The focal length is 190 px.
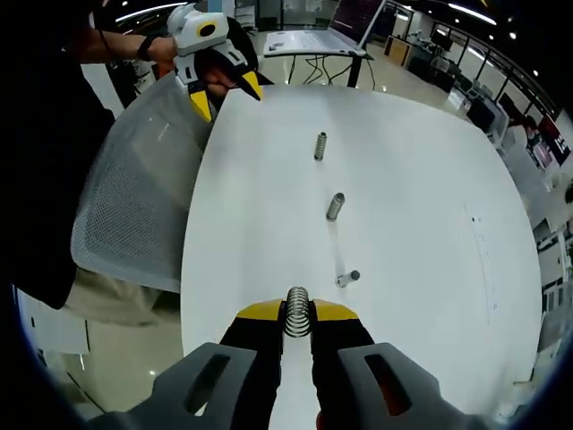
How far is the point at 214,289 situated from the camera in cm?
23.0

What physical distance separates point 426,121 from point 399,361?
669 mm

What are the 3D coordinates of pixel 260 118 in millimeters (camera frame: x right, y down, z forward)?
(-77, -230, 388)

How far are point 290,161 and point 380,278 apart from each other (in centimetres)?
24.4

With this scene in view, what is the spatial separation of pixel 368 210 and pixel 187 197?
0.333 m

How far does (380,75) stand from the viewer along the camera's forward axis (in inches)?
91.44

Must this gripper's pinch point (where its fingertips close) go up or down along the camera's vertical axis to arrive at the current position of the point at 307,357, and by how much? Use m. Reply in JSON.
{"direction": "down", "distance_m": 0.116}

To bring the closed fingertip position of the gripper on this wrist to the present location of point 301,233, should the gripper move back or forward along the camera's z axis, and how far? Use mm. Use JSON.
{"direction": "forward", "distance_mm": 145}

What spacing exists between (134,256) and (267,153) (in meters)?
0.281

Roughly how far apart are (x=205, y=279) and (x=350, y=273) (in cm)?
19.1

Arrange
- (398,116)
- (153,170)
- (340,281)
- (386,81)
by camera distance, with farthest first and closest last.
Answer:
(386,81)
(398,116)
(153,170)
(340,281)

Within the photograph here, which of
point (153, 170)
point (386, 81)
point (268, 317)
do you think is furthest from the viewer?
point (386, 81)

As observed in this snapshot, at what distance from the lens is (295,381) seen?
7.05 inches

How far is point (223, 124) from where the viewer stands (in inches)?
15.02

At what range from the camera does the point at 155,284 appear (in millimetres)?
195

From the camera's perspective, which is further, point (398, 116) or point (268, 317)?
point (398, 116)

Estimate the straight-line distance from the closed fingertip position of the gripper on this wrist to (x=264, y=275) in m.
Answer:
0.125

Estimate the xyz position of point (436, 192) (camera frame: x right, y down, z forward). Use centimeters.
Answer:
(30.1, -5.7, 31.5)

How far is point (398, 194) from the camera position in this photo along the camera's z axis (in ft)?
1.003

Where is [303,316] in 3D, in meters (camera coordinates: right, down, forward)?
(0.006, 0.061, 0.108)

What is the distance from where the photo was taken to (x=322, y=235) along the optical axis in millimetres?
269

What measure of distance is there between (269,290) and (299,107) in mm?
410

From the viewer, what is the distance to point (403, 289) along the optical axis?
0.234m

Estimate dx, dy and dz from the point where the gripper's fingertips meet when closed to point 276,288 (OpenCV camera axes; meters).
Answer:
(-0.027, 0.029, 0.110)

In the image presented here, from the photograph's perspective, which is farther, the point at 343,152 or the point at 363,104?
the point at 363,104

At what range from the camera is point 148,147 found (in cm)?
25.1

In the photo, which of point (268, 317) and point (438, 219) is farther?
point (438, 219)
